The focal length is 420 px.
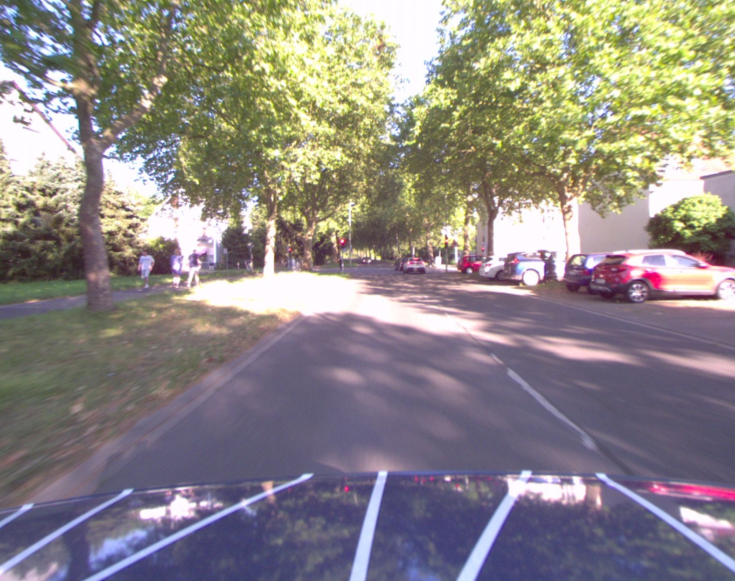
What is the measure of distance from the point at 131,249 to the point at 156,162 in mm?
14938

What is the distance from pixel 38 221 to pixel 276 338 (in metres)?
27.8

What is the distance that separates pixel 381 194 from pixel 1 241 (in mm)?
27546

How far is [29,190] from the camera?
1099 inches

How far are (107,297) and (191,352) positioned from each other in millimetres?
4195

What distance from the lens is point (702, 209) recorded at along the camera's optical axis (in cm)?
2119

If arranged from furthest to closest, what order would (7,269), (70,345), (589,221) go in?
(589,221), (7,269), (70,345)

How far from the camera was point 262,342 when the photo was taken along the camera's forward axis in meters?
8.36

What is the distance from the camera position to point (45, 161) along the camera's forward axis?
2877 cm

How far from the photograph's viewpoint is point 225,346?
25.0 ft

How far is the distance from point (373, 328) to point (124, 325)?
5.36 m

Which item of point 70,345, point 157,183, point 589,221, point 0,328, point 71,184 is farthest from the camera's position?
point 589,221

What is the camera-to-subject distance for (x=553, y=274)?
18.7 metres

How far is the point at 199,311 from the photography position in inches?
467

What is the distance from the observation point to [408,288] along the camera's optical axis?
68.8 ft

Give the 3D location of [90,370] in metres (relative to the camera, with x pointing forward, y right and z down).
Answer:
(5.92, -3.68, 1.05)

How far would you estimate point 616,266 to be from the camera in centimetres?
1205

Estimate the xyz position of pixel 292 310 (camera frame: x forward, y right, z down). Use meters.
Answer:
(12.49, -2.13, 0.56)

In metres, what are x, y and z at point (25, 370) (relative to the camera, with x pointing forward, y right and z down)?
(5.91, -4.51, 1.04)

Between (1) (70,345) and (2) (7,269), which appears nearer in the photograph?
(1) (70,345)

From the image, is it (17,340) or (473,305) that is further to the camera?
(473,305)

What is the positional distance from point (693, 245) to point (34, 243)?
3904cm

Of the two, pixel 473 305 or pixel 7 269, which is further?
pixel 7 269
